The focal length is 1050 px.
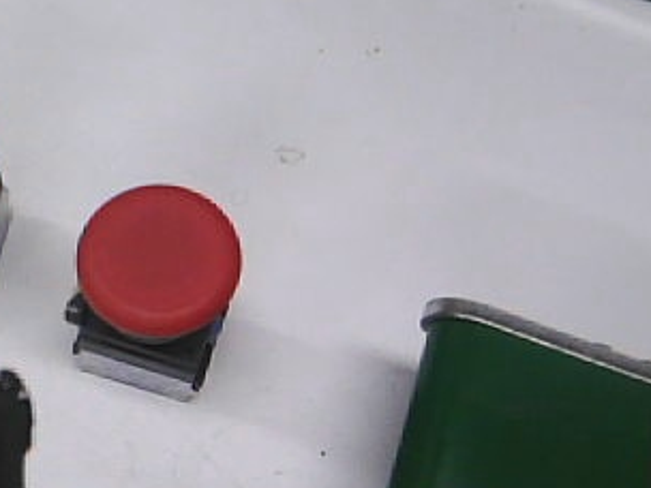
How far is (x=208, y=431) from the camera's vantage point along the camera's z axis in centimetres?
30.9

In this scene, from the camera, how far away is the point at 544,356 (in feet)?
0.856

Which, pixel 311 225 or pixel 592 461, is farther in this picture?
pixel 311 225

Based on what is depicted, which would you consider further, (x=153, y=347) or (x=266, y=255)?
(x=266, y=255)

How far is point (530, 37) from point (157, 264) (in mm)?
194

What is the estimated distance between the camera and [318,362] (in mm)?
322

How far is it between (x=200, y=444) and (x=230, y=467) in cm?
1.1

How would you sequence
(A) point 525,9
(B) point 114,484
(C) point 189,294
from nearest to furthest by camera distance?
(C) point 189,294 → (B) point 114,484 → (A) point 525,9

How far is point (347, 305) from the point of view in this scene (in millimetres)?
331

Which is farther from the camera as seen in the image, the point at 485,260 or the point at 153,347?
the point at 485,260

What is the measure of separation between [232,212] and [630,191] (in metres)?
0.140

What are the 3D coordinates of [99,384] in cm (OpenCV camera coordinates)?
(-6.6, 4.1, 30.9)

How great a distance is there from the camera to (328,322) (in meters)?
0.328

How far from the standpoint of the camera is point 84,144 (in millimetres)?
336

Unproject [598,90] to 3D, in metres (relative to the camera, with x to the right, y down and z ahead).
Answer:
(0.099, -0.056, 0.378)

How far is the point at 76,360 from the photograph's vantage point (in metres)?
0.300

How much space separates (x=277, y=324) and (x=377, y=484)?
5.7 centimetres

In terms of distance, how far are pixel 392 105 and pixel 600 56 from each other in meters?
0.085

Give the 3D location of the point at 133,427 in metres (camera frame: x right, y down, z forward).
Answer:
(-0.055, 0.053, 0.306)

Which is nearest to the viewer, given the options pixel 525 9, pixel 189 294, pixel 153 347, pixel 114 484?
pixel 189 294

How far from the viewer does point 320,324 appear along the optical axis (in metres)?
0.327

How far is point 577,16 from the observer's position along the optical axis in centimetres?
38.9
